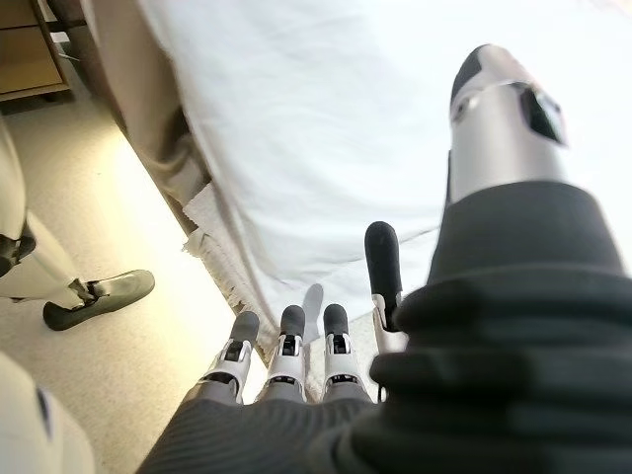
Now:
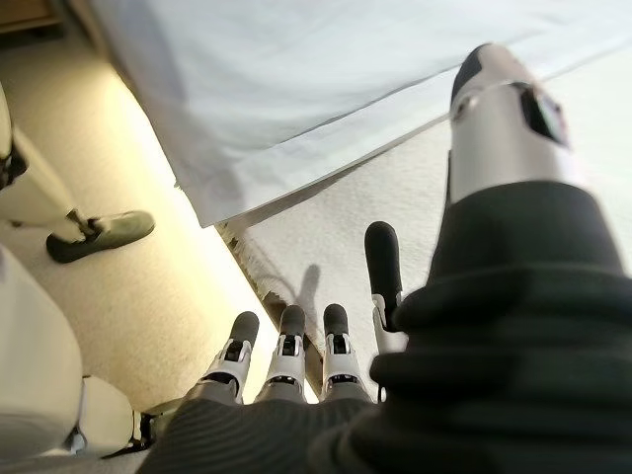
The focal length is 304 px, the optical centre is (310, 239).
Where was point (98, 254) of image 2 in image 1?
[96, 318]
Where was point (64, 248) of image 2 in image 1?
[61, 314]
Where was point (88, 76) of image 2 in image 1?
[95, 139]
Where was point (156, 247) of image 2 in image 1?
[156, 307]
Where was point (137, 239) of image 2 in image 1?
[137, 300]
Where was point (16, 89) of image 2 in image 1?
[25, 150]
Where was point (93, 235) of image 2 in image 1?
[92, 300]
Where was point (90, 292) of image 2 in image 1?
[85, 360]
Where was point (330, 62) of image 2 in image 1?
[336, 143]
